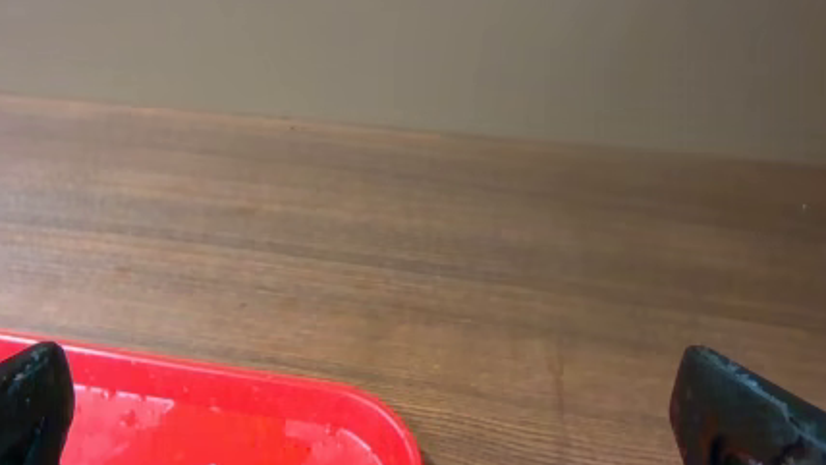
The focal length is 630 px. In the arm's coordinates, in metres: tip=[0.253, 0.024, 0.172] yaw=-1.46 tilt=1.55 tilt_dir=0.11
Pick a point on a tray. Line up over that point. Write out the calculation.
Tray: at (188, 427)
Going straight down, the gripper lands: below the picture
Offset right in the picture ~ -0.080 m
Offset up in the picture ~ 0.140 m
Picture right, in the arm's axes = (cos(yaw), sin(yaw)) = (cos(-1.46), sin(-1.46)) = (0.111, -0.994)
Picture up, in the arm's axes = (-sin(yaw), cos(yaw)) = (0.994, 0.111)
Move = offset right * picture right + offset up * picture up = -0.080 * (0.111, -0.994) + 0.140 * (0.994, 0.111) = (0.130, 0.095) m
New position = tip + move = (0.253, 0.024) + (0.130, 0.095) = (0.383, 0.119) m
Distance to move = sqrt(0.130**2 + 0.095**2) = 0.161 m
Lined up to begin with (within 0.02 m)? 0.161 >= 0.02, so no
